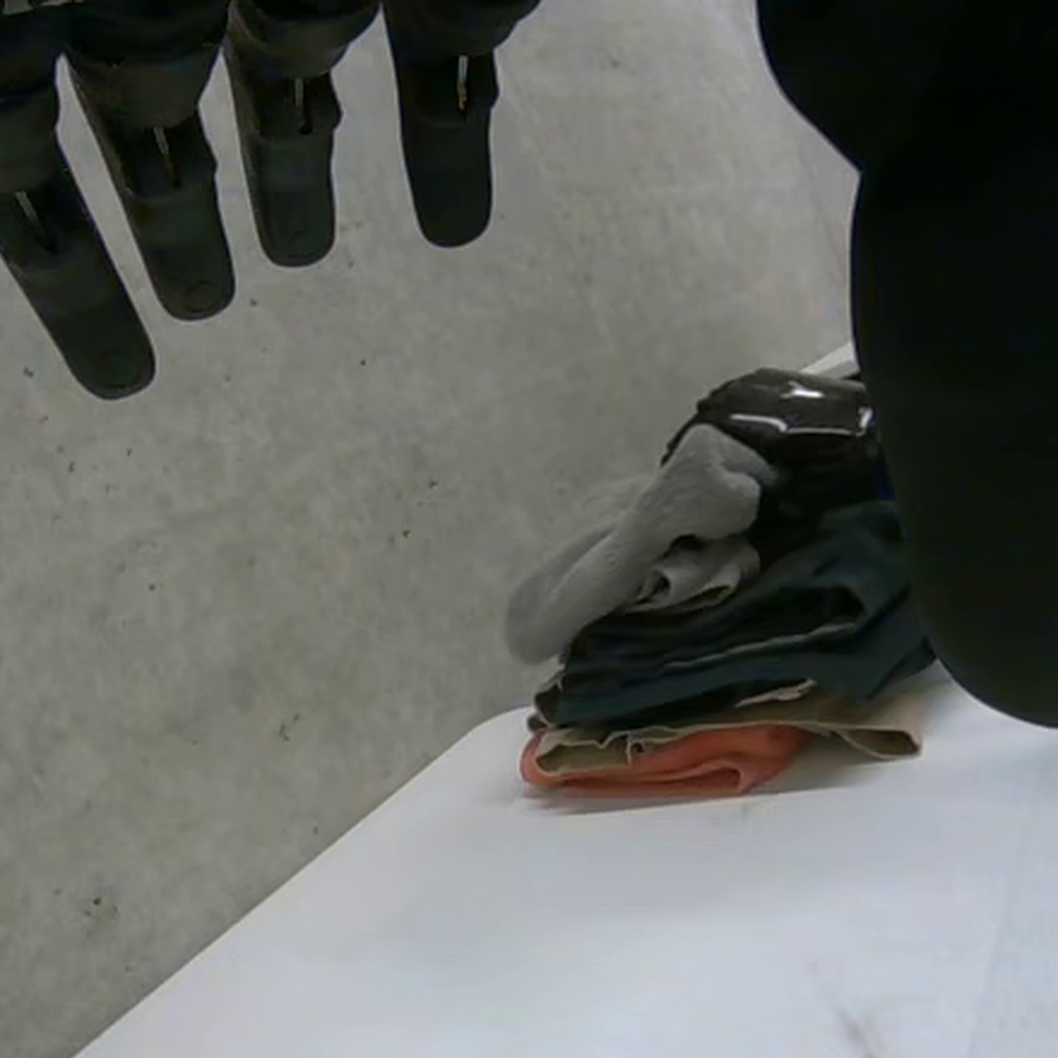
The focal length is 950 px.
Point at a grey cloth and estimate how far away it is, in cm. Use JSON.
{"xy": [703, 491], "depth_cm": 54.0}
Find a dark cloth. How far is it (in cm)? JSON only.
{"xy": [825, 619], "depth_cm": 53.1}
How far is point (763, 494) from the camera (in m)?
0.56
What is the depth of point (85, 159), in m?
0.77
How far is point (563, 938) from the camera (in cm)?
50.6
